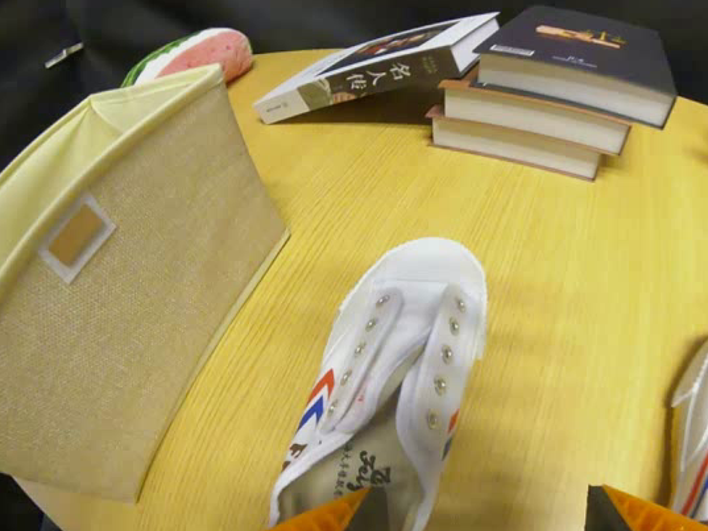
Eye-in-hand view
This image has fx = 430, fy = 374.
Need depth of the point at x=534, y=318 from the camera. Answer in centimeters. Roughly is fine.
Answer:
27 cm
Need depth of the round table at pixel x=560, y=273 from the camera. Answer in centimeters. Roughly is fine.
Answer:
29 cm
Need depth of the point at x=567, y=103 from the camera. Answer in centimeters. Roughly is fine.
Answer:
30 cm
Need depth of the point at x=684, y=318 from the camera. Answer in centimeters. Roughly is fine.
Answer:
24 cm
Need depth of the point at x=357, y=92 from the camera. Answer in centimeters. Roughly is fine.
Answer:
41 cm
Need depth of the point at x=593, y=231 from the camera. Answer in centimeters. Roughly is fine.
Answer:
31 cm
